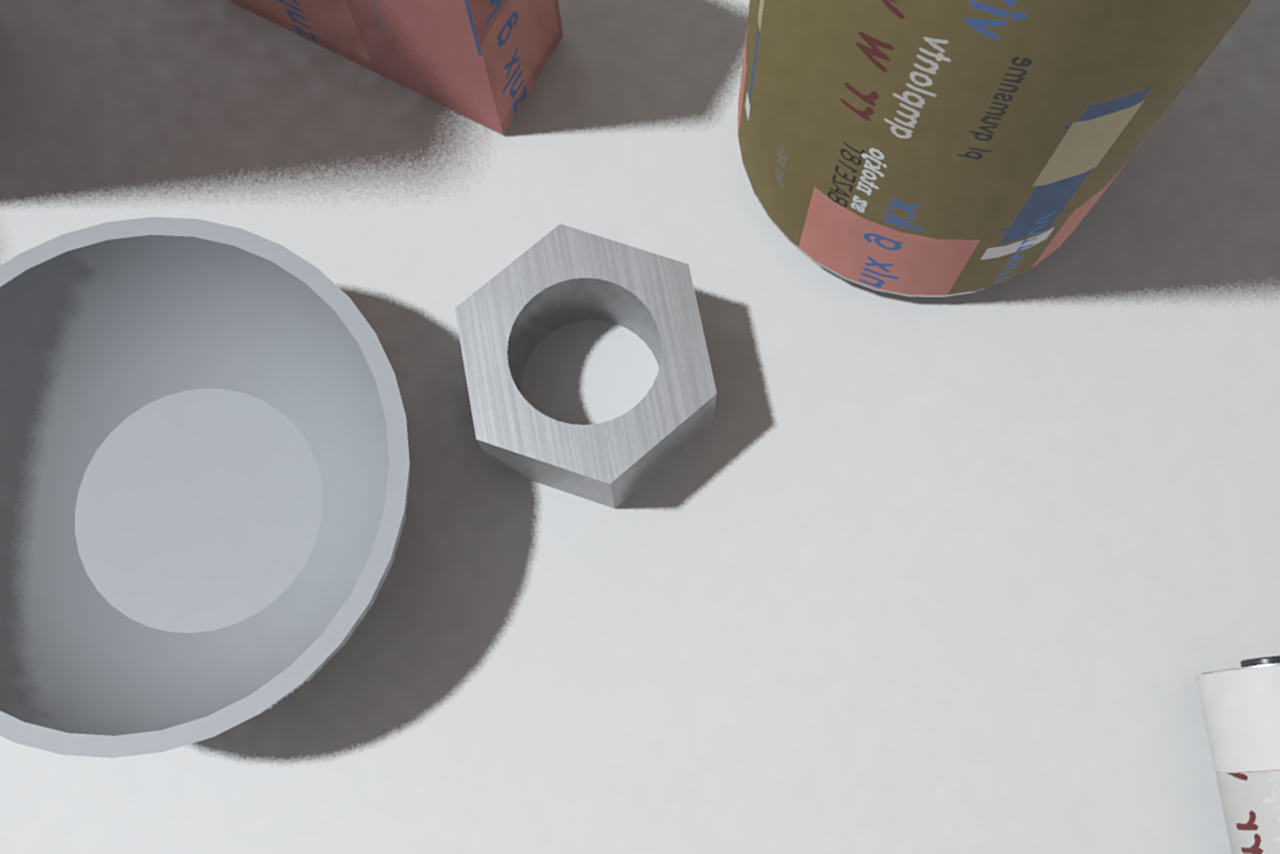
<question>how far is the bowl near (183,482) from the nut near (555,301) in real life
Give it in cm.</question>
<answer>7.0</answer>
<question>how far is the spot at (624,463) from the spot at (175,483) in real life
Give it in cm.</question>
<answer>7.8</answer>
<question>how far is the spot at (47,386) from the spot at (335,452) in real life
Give it in cm.</question>
<answer>4.9</answer>
<question>how far is the spot at (1081,149) from the spot at (1113,313) in real life
Give it in cm.</question>
<answer>6.1</answer>
<question>How far from the camera would you say the bowl near (183,482) is? Give it in cm.</question>
<answer>21.5</answer>
<question>distance from camera to the nut near (555,301)? Give it in cm.</question>
<answer>21.2</answer>
<question>Let me know the depth of the spot at (1113,313). Give it in cm.</question>
<answer>22.4</answer>
<question>Give the depth of the spot at (1081,149) relative to the camera. Give it in cm.</question>
<answer>17.0</answer>
